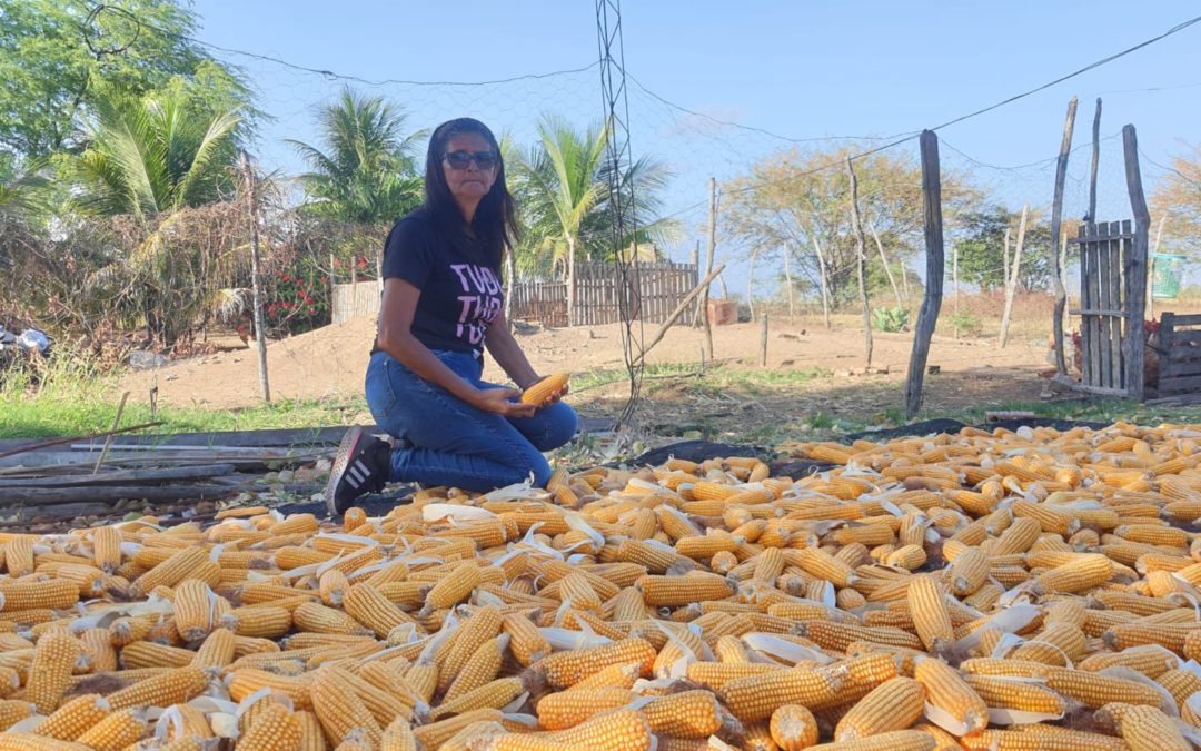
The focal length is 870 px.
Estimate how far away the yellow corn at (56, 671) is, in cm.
168.6
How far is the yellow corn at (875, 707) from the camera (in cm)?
143.7
